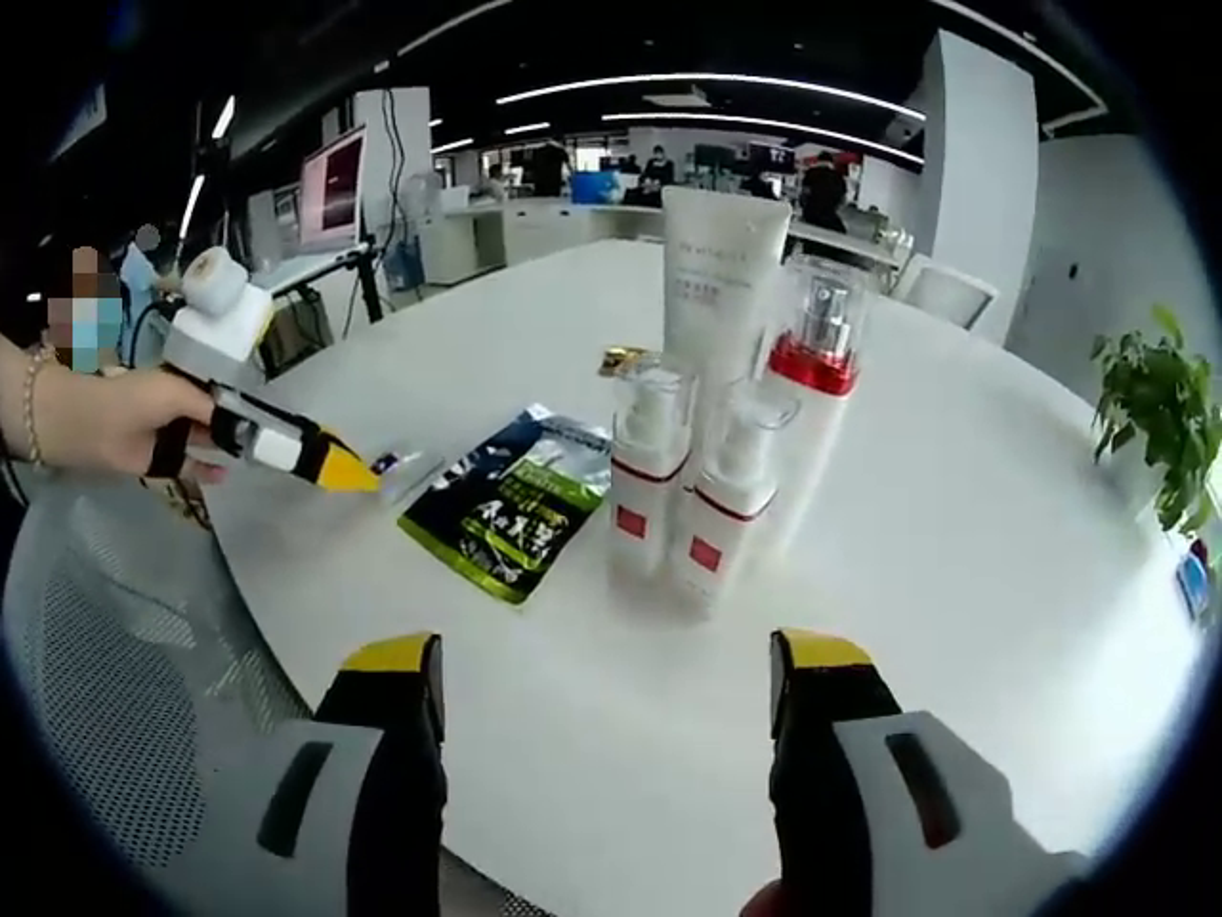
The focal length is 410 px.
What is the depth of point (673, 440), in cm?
15.7
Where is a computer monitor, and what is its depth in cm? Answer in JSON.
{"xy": [329, 211], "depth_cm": 54.7}
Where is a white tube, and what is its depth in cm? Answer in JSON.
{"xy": [722, 237], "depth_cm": 14.7}
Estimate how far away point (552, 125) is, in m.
4.05
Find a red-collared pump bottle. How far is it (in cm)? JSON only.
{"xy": [655, 386], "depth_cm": 14.5}
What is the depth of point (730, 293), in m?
0.16
